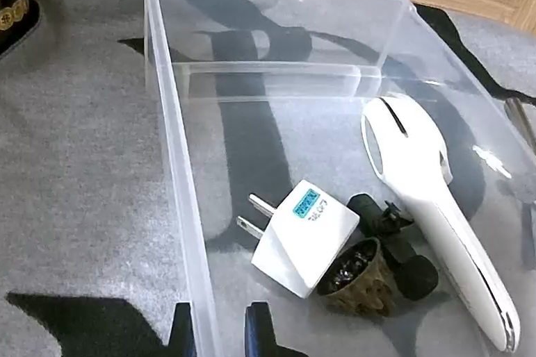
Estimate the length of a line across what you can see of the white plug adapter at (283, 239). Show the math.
True size ≈ 4.1 cm
Endpoints: (262, 271), (318, 188)
Size in the image = √((318 − 262)² + (271 − 188)²) = 100 px
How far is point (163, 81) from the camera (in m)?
0.146
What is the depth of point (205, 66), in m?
0.247
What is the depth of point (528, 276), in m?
0.177
